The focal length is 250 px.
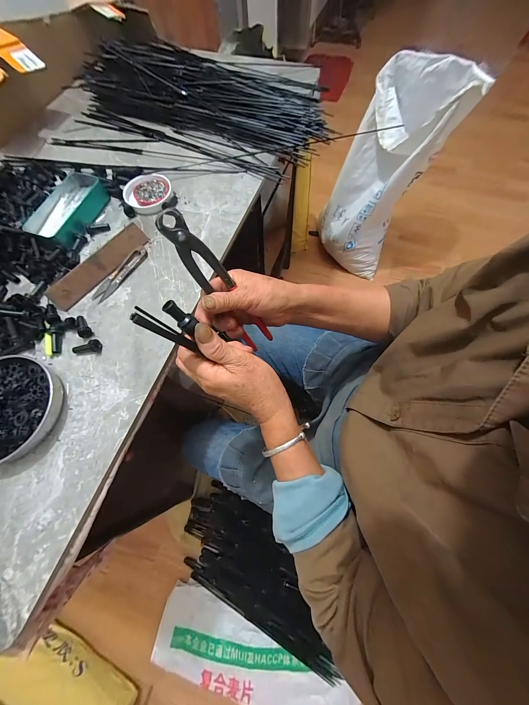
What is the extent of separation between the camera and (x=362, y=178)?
1066 millimetres

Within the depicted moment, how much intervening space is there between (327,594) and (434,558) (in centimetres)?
13.2

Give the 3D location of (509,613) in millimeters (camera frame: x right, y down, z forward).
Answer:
(111, 119, 113)

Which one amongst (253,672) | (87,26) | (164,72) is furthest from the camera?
(253,672)

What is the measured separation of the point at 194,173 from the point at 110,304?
328mm

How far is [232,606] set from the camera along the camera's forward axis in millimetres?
849

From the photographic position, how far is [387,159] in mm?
997

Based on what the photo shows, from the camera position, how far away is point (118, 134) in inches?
22.62

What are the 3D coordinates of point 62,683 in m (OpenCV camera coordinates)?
(-0.594, 0.975, 0.734)

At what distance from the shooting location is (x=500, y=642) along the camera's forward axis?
10.7 cm

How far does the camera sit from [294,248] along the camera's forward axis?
1393 millimetres

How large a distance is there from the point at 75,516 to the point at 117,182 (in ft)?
1.890

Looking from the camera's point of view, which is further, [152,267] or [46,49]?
[46,49]

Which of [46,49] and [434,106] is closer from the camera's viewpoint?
[46,49]

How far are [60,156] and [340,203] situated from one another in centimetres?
104.9

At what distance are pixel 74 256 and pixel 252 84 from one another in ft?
1.793

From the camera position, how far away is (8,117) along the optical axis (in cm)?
58.2

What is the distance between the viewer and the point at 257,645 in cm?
82.1

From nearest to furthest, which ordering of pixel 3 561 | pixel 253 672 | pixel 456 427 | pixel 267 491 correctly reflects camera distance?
pixel 456 427 < pixel 3 561 < pixel 267 491 < pixel 253 672

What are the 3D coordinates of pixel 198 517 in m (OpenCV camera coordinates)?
(-0.240, 0.604, 0.913)

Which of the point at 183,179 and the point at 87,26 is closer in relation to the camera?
the point at 183,179

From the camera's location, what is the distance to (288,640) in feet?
2.697

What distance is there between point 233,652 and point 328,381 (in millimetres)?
1001
